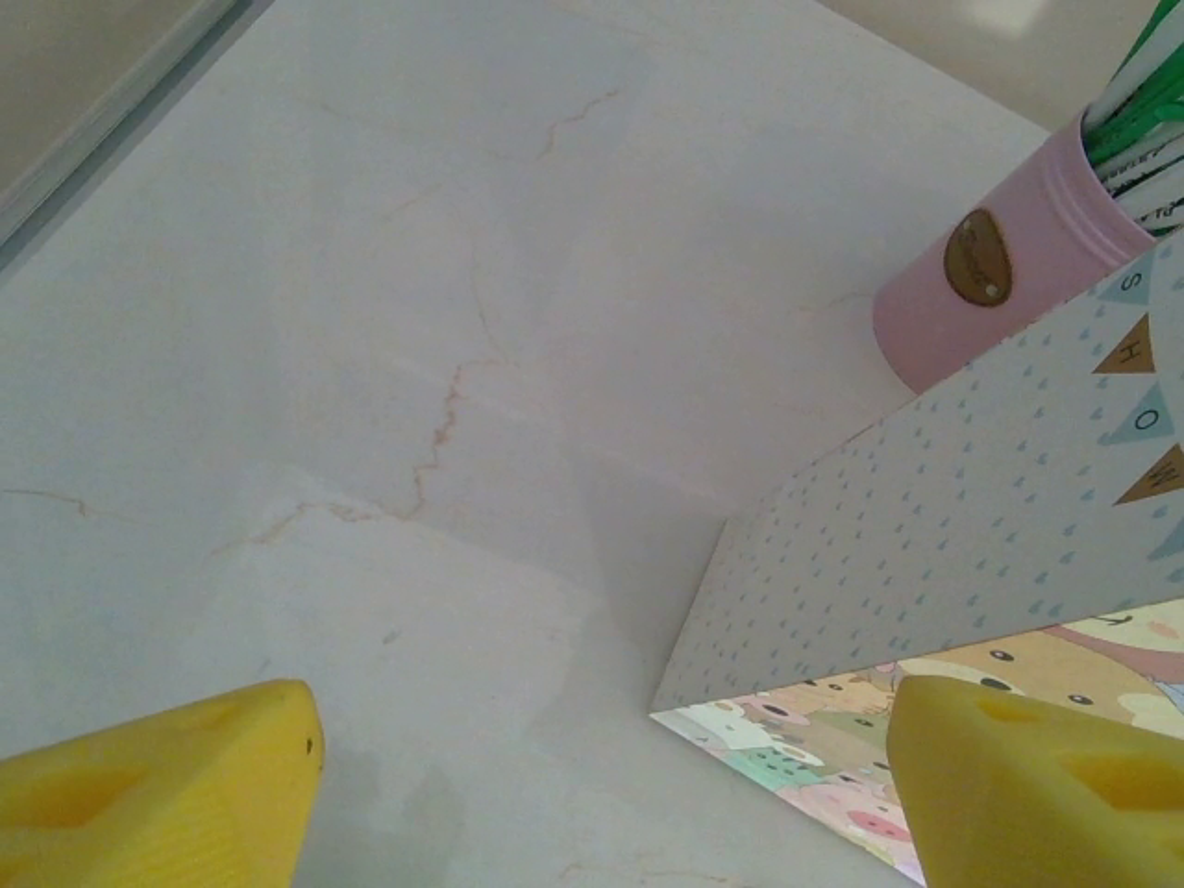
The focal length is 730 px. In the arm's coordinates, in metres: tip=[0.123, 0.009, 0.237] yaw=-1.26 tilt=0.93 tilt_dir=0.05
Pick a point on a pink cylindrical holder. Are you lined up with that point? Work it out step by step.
Pink cylindrical holder: at (1046, 235)
Spot straight below the gripper: (422, 763)
Gap right in the picture ≈ 0.268 m
Gap up in the picture ≈ 0.234 m
Picture right, in the arm's axes = (cos(yaw), sin(yaw)) = (cos(-1.26), sin(-1.26)) = (0.306, -0.952)
Picture up, in the arm's axes = (-sin(yaw), cos(yaw)) = (0.952, 0.306)
Move = gap right × picture right + gap up × picture up = 0.268 × (0.306, -0.952) + 0.234 × (0.952, 0.306) = (0.305, -0.184) m
Target = tip + move = (0.123, 0.009) + (0.305, -0.184) = (0.428, -0.175) m
Length of the move = √(0.305² + (-0.184)²) = 0.356 m
Lined up (within 0.02 m)? 0.356 ≥ 0.02, so no
